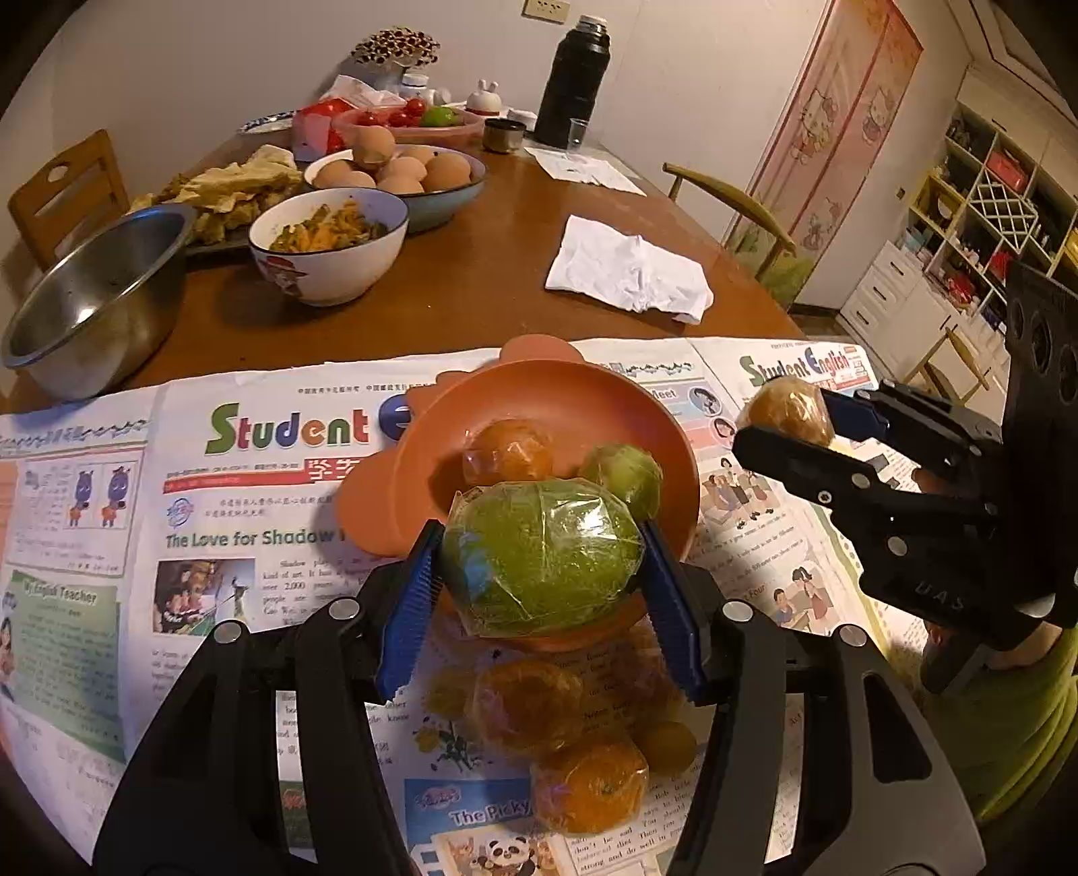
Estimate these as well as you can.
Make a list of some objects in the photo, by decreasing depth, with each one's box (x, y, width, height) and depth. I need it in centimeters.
wooden chair: [663, 163, 133, 117], 97.6 cm
white paper napkin: [546, 215, 168, 109], 37.1 cm
brown egg: [423, 153, 48, 39], 34.7 cm
brown egg: [379, 156, 48, 26], 32.3 cm
brown egg: [345, 126, 50, 45], 30.6 cm
brown egg: [377, 175, 47, 20], 30.1 cm
brown egg: [314, 160, 40, 29], 29.9 cm
orange plastic bowl: [336, 336, 363, 316], 15.4 cm

